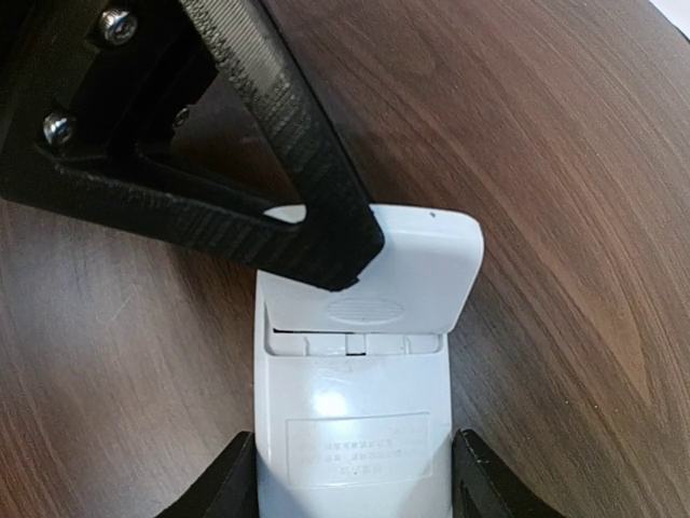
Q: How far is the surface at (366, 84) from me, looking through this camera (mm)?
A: 147 mm.
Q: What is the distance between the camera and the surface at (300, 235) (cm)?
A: 6.5 cm.
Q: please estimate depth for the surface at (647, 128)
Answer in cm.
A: 16.9 cm.
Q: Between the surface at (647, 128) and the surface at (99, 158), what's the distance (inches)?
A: 10.6 in.
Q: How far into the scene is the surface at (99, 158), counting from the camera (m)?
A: 0.060 m.
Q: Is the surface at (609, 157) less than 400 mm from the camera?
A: Yes.
